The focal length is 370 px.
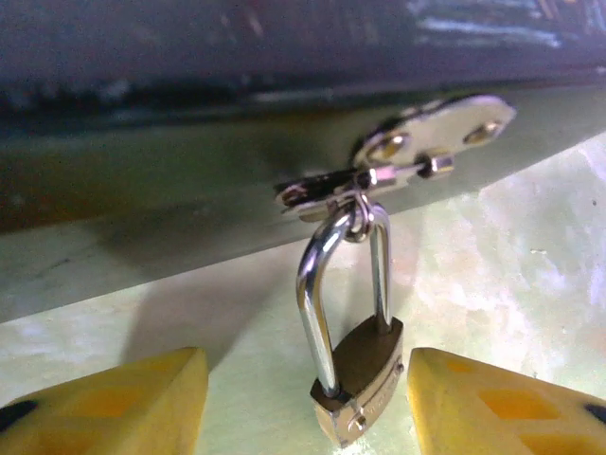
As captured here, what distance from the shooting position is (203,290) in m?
0.104

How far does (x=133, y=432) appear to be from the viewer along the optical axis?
0.186 feet

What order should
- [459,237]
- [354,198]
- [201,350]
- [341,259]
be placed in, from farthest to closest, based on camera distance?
[459,237]
[341,259]
[201,350]
[354,198]

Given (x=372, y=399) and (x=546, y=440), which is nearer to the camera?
(x=546, y=440)

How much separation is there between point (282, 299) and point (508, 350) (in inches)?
3.78

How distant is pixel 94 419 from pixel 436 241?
0.124 metres

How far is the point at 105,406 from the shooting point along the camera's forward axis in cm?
7.0

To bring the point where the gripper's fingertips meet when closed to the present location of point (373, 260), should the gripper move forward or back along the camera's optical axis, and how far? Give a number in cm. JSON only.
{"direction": "back", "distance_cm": 1.8}

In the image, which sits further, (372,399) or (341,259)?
(341,259)

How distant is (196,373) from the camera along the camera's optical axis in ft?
0.278

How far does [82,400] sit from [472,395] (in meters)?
0.071

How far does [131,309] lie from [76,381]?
25 mm

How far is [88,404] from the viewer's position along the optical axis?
6.8 centimetres

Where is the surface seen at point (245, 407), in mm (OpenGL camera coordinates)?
(-15, -48, -100)

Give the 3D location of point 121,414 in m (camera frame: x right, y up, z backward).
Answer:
(-0.030, -0.031, -0.061)

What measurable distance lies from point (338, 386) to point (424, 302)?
62mm

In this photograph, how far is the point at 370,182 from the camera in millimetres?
52

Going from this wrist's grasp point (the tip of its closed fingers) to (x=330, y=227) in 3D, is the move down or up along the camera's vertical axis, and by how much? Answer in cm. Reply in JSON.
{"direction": "up", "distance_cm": 3.0}

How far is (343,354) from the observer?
9.2 centimetres

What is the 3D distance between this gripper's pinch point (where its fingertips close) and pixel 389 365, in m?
0.021

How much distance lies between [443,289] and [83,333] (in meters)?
0.117

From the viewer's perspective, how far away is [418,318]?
0.430 ft

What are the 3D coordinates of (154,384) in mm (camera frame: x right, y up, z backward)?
(-28, -30, -71)

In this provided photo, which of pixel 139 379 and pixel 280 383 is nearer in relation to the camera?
pixel 139 379

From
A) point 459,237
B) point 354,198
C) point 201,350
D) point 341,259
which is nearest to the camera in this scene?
point 354,198

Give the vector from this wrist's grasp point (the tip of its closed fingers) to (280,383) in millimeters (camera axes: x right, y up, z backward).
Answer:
(-7, -14, -10)

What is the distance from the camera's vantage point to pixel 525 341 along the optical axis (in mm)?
149
